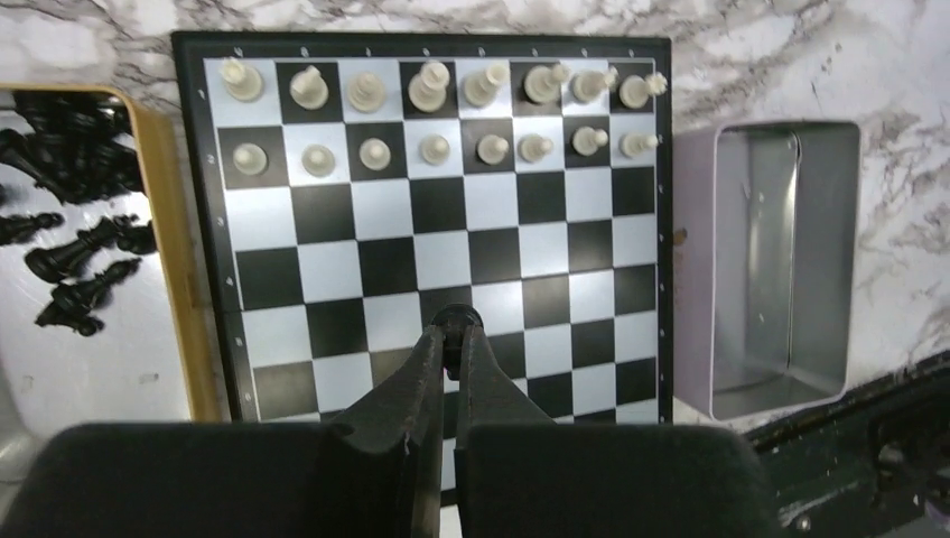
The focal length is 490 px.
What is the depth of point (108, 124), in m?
0.23
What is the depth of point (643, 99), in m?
0.29
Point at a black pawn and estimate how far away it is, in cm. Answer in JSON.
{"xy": [54, 263], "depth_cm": 23.3}
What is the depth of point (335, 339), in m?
0.27
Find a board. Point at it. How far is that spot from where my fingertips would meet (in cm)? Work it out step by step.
Where the fingertips would meet: at (455, 336), depth ≈ 14.9 cm
Board: at (347, 251), depth ≈ 26.8 cm
Ahead = object depth - fingertip depth = 26.8 - 14.9 = 11.9 cm
Right of the fingertips ≈ -6.5 cm
Down from the fingertips ≈ -3.2 cm
Total distance = sqrt(ahead^2 + right^2 + down^2) = sqrt(11.9^2 + (-6.5)^2 + (-3.2)^2) = 13.9 cm
